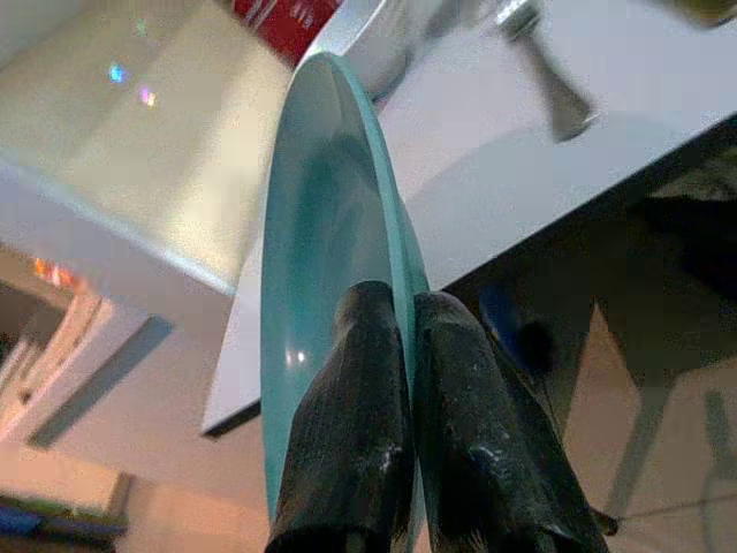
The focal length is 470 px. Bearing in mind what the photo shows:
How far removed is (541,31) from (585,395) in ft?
2.33

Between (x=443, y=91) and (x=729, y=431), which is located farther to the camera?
(x=729, y=431)

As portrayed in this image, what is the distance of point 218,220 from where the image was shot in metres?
0.52

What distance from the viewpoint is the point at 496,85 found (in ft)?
0.96

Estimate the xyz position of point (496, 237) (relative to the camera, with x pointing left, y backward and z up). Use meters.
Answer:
(-0.062, -0.223, 0.016)

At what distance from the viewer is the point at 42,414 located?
66.2cm

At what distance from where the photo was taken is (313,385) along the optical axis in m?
0.07

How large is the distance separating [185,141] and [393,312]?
545 mm

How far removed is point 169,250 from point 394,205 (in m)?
0.41

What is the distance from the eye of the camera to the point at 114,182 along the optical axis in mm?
450

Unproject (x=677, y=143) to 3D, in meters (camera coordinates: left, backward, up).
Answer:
(-0.115, -0.172, 0.048)

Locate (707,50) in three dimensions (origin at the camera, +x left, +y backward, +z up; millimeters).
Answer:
(-134, -182, 87)

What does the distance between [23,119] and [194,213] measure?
0.545ft

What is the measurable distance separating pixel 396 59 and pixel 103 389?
562 mm

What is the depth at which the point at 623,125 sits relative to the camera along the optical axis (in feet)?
0.65

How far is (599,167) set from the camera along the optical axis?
0.644 feet

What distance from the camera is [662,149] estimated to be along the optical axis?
17.5 centimetres

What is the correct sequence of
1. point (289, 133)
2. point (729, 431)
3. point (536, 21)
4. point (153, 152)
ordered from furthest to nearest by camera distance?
point (729, 431) > point (153, 152) > point (536, 21) > point (289, 133)

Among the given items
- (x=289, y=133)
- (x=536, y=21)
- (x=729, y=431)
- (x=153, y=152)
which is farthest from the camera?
(x=729, y=431)

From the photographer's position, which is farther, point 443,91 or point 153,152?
point 153,152

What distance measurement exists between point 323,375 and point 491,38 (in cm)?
33.2

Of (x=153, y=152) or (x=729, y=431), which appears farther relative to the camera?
(x=729, y=431)

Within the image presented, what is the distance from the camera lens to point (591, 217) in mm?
197
